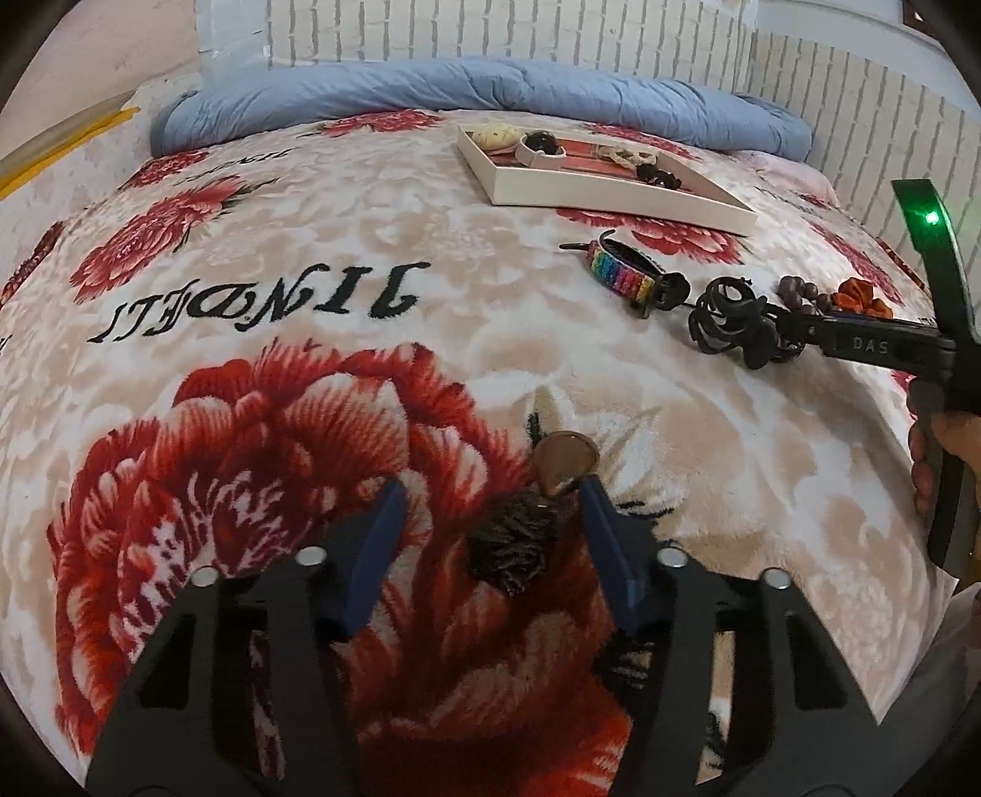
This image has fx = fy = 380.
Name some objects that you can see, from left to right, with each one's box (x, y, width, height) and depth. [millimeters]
- rolled blue blanket: [151, 57, 661, 104], 726 mm
- white shallow box: [457, 126, 300, 110], 320 mm
- dark brown hair tie: [467, 431, 131, 166], 104 mm
- black hair tie: [636, 163, 46, 28], 416 mm

